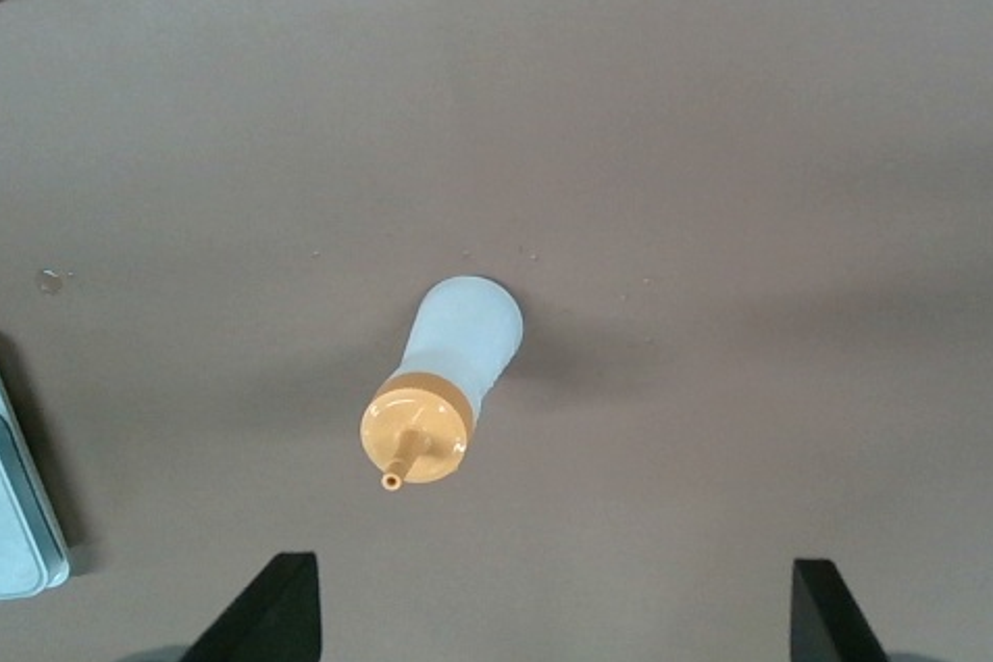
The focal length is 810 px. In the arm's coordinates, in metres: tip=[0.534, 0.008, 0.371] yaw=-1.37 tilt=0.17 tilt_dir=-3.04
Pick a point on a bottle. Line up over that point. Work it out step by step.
Bottle: at (417, 423)
Going straight down, the gripper lands at: (602, 212)
Gap right in the picture ≈ -0.089 m
Gap up in the picture ≈ -0.073 m
Picture right, in the arm's axes = (cos(yaw), sin(yaw)) = (cos(-1.37), sin(-1.37)) = (0.199, -0.980)
Picture up, in the arm's axes = (-sin(yaw), cos(yaw)) = (0.980, 0.199)
Move = gap right * picture right + gap up * picture up = -0.089 * (0.199, -0.980) + (-0.073) * (0.980, 0.199) = (-0.089, 0.073) m
Target = tip + move = (0.534, 0.008) + (-0.089, 0.073) = (0.445, 0.081) m
Distance to move = sqrt((-0.089)^2 + 0.073^2) = 0.115 m
Lined up already (within 0.02 m)? 0.115 >= 0.02, so no
